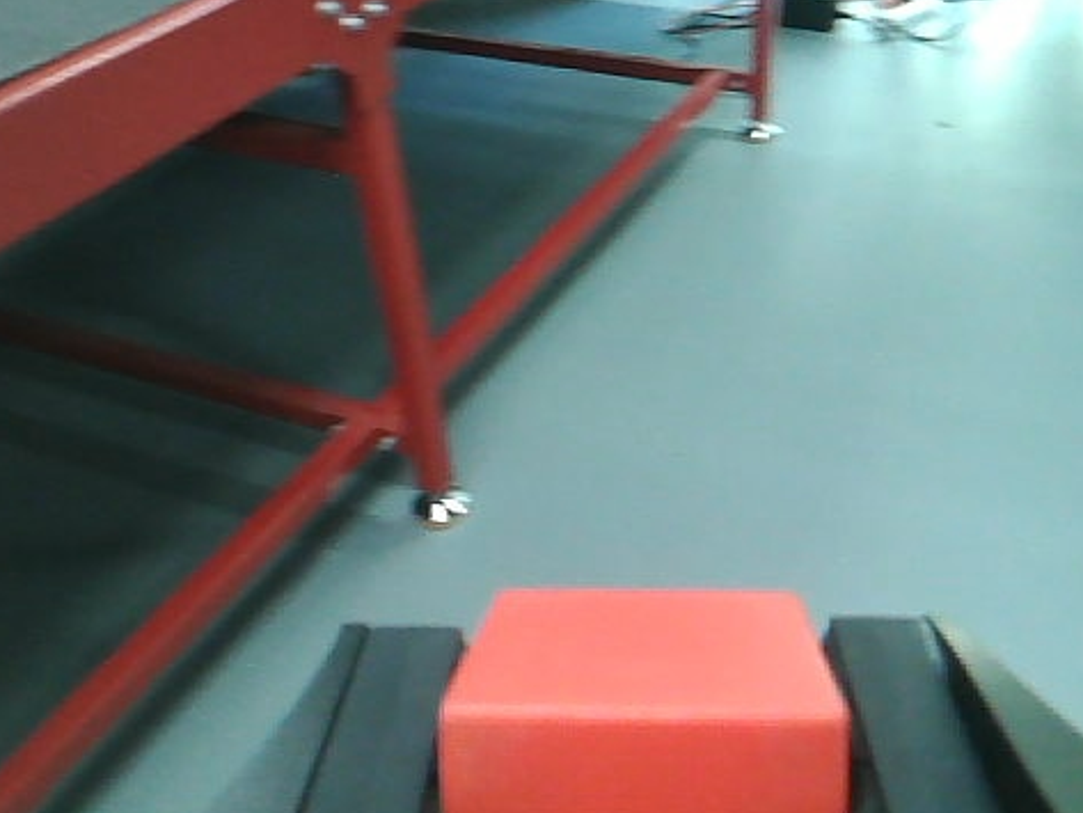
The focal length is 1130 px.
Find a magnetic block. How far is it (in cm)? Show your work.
Location: (644, 745)
Edge pixels: (440, 783), (846, 783)
Size in the image = 846 - 440 = 406 px
Real size ≈ 3.5 cm
Depth = focal length × real size / size in the image = 1130 × 3.5 / 406 = 9.7 cm
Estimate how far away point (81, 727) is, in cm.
118.1
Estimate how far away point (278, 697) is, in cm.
134.1
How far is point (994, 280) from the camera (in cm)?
204.2
